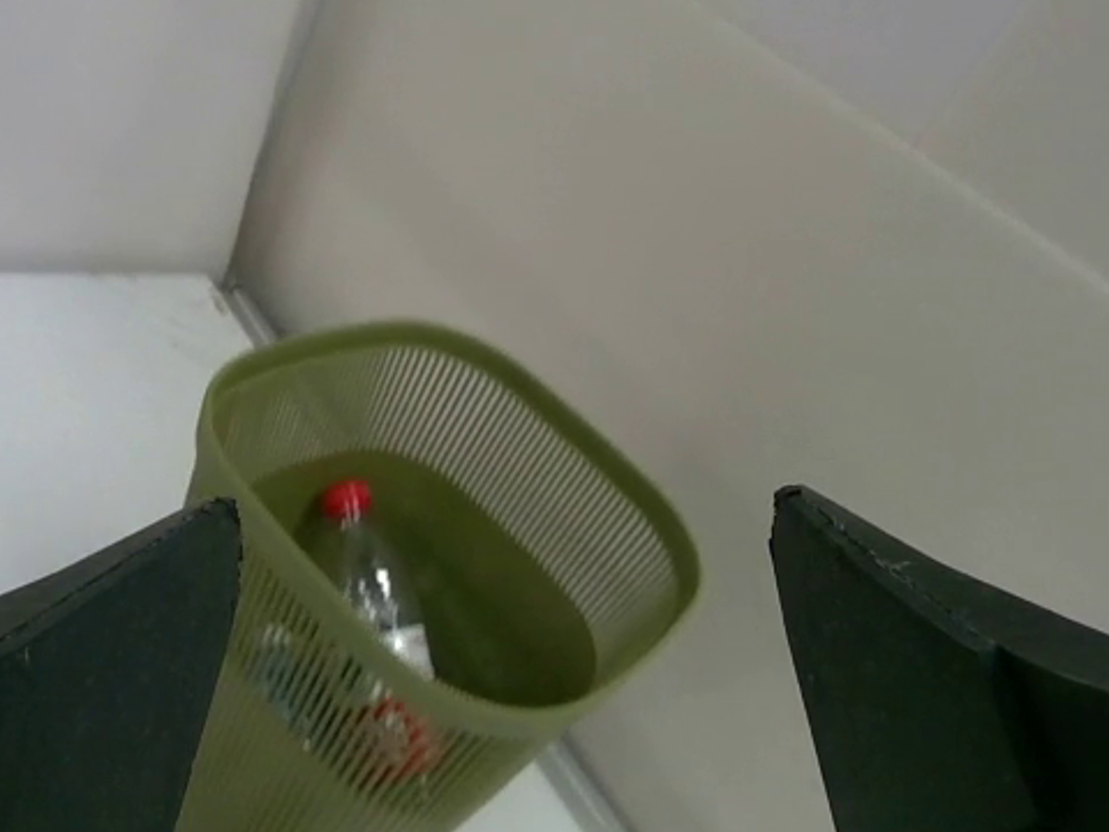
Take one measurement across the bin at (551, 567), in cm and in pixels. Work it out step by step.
Real size ≈ 21.2 cm
Edges: (199, 434), (506, 779)
Size in pixels = sqrt((506 - 199)^2 + (779 - 434)^2) = 462 px
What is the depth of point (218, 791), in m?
0.484
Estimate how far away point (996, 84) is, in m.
0.512
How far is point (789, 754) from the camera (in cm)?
63.0
